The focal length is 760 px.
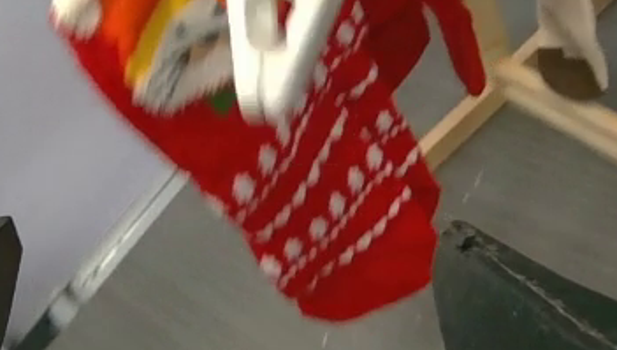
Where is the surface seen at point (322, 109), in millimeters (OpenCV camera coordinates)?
(5, -28, 325)

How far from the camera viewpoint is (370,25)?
0.34 meters

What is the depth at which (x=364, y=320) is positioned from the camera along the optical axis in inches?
22.15

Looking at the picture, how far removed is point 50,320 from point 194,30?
0.53 m

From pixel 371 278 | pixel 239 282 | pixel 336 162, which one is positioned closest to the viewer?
pixel 336 162

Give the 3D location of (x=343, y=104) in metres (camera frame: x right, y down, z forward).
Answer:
(0.014, -0.031, 0.332)

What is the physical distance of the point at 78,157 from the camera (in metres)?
0.72

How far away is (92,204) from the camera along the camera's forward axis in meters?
0.76

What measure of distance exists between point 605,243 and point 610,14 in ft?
0.68

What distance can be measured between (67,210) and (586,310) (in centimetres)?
69.4

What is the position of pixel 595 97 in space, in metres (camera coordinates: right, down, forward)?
(0.212, -0.058, 0.587)

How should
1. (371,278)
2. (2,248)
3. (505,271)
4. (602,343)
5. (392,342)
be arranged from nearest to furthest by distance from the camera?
(602,343), (505,271), (2,248), (371,278), (392,342)

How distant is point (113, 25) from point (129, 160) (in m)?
0.55

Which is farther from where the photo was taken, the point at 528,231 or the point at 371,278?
the point at 528,231

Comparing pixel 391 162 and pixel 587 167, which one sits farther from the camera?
pixel 587 167

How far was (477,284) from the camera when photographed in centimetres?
12.7

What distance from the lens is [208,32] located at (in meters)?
0.25

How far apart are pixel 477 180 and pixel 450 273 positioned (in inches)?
18.26

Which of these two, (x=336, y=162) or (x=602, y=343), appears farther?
(x=336, y=162)

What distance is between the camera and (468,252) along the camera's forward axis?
0.13m

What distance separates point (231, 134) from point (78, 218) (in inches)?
19.66

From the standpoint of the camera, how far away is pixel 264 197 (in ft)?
1.06

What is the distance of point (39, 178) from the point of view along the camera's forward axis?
70.1cm
